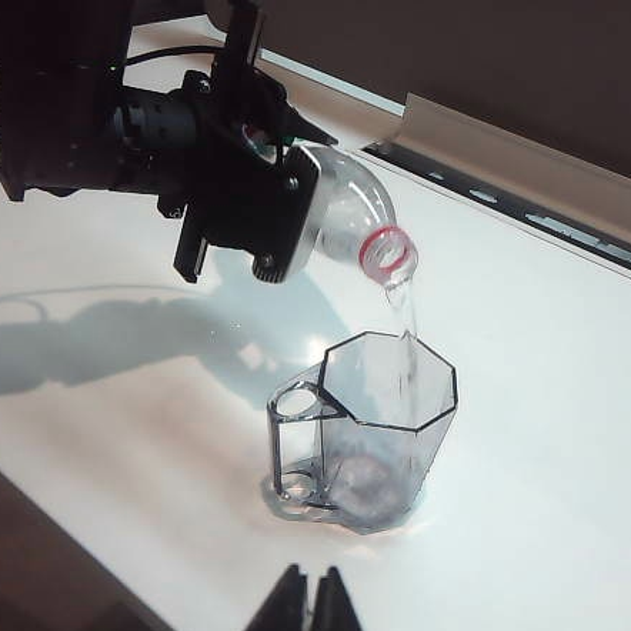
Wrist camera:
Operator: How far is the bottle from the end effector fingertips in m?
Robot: Approximately 0.281 m
